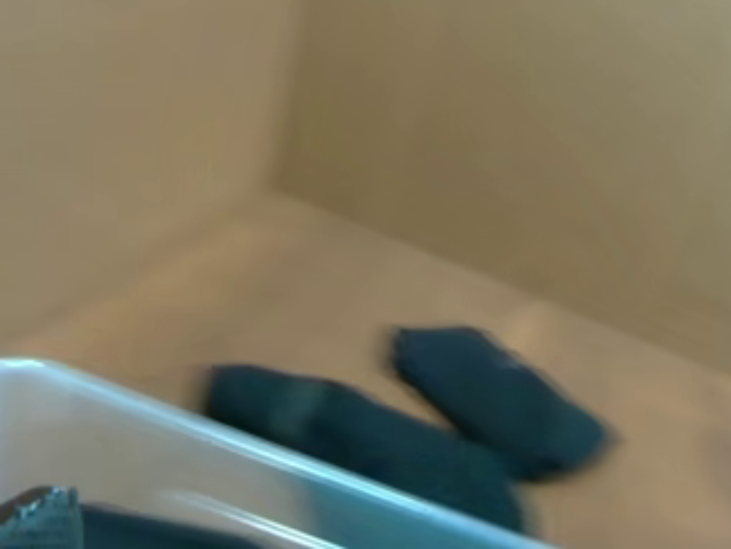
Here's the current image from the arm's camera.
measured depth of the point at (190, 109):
29.4 in
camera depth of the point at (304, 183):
40.7 in
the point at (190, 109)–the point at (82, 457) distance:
18.1 in
